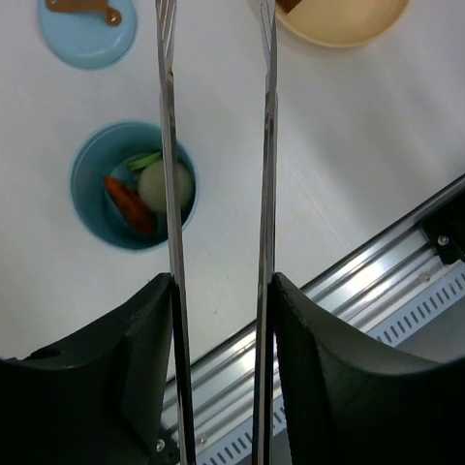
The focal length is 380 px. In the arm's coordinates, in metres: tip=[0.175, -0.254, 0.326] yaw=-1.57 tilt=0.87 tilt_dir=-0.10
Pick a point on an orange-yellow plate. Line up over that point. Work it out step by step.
Orange-yellow plate: at (330, 23)
Where the gripper would land: (193, 247)
Offset right in the image ≈ 0.170 m
Offset up in the image ≈ 0.276 m
Image right, in the arm's axes = (cos(yaw), sin(yaw)) = (cos(-1.57), sin(-1.57)) = (0.001, -1.000)
Image up, in the arm's axes = (-sin(yaw), cos(yaw)) = (1.000, 0.001)
Move = offset right × image right + offset up × image up = 0.170 × (0.001, -1.000) + 0.276 × (1.000, 0.001) = (0.276, -0.170) m
New position = tip + move = (0.175, -0.254) + (0.276, -0.170) = (0.451, -0.424) m
Distance to move = √(0.276² + (-0.170)²) = 0.324 m
Lined up to begin with (within 0.02 m)? 0.324 ≥ 0.02, so no
